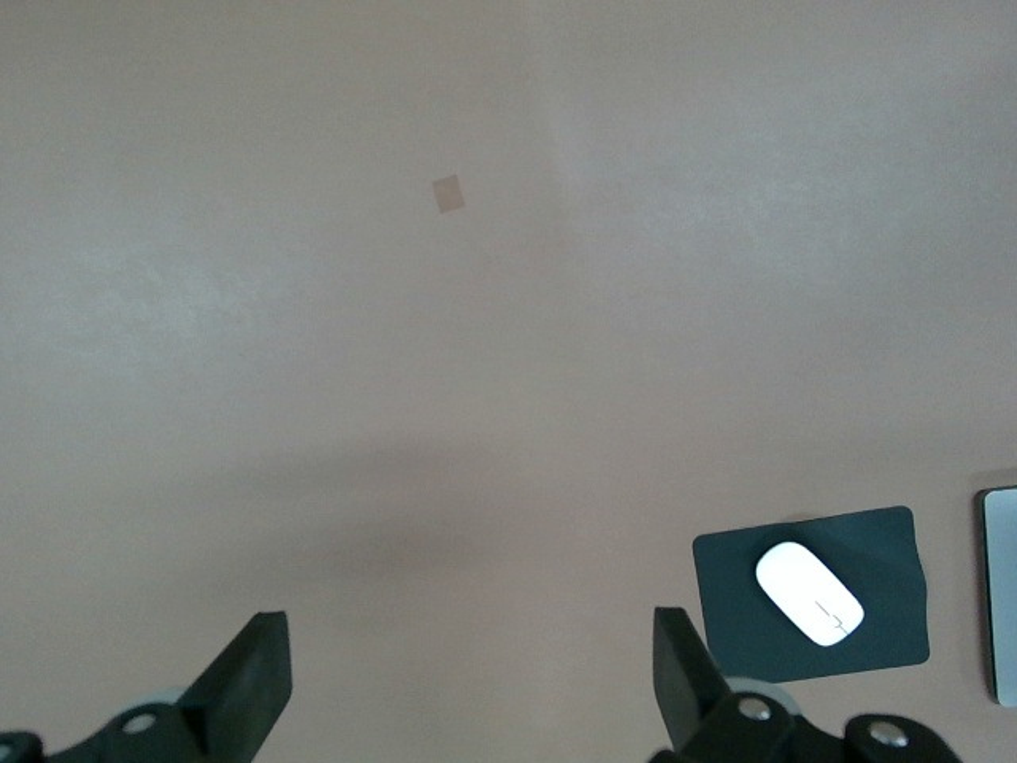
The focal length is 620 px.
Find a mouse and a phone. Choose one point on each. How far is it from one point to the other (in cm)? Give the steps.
Mouse: pixel (811, 595), depth ≈ 56.8 cm
Phone: pixel (993, 528), depth ≈ 56.7 cm
Offset across the image ≈ 18.1 cm
Depth offset = 56.8 - 56.7 = 0.1 cm
Total distance = √(offset across the image² + depth offset²) = √(18.1² + 0.1²) = 18.1 cm
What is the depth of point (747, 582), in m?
0.591
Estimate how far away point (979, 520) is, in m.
0.571
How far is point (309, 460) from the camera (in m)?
0.603
